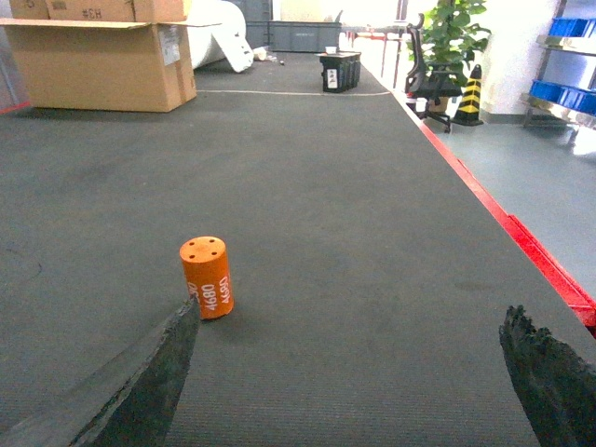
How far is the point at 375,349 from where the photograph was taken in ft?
1.21

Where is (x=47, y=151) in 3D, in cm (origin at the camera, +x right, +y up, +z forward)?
(-58.7, 18.6, 84.9)

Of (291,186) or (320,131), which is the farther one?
(320,131)

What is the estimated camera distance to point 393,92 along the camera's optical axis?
4.863ft

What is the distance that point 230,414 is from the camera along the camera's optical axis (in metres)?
0.31

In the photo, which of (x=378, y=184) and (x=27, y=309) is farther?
(x=378, y=184)

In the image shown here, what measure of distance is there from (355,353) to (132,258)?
1.033 ft

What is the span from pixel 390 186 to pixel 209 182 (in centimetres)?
34.7

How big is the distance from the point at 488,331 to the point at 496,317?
0.03 meters

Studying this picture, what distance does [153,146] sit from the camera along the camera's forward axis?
2.906 feet

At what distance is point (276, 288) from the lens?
44.4 cm

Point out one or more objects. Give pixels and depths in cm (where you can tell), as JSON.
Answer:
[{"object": "red border strip", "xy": [521, 246], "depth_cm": 54.2}, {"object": "yellow-black striped cone", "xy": [470, 93]}, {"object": "potted green plant", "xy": [449, 32]}]

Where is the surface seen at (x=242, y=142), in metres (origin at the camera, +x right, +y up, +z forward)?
(-0.154, 0.221, 0.921)

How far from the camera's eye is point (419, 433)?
304mm

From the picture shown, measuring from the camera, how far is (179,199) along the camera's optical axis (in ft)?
2.12

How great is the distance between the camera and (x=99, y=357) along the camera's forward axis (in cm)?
35.2

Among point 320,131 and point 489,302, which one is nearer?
point 489,302

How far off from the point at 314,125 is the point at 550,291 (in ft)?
2.53
